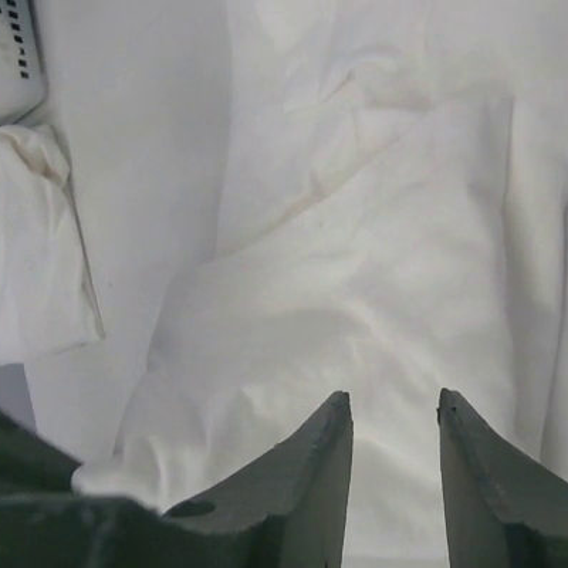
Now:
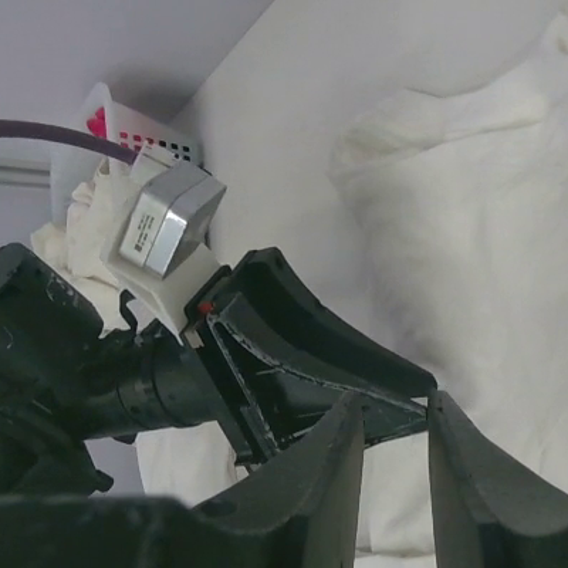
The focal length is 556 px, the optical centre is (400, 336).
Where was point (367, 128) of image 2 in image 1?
out of view
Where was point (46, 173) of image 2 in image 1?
out of view
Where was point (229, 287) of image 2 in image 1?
out of view
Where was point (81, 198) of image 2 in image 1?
out of view
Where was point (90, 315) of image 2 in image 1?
out of view
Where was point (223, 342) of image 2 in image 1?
out of view
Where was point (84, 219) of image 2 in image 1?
out of view
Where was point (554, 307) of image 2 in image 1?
out of view
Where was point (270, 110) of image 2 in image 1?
out of view
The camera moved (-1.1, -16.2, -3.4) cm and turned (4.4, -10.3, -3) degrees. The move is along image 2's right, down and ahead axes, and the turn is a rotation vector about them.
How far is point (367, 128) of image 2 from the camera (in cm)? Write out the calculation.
Same point in image 1: out of view, so can't triangulate
Depth by eye ≈ 38.2 cm
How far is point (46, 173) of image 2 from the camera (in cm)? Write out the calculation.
Same point in image 1: out of view, so can't triangulate
Depth by eye ≈ 78.8 cm
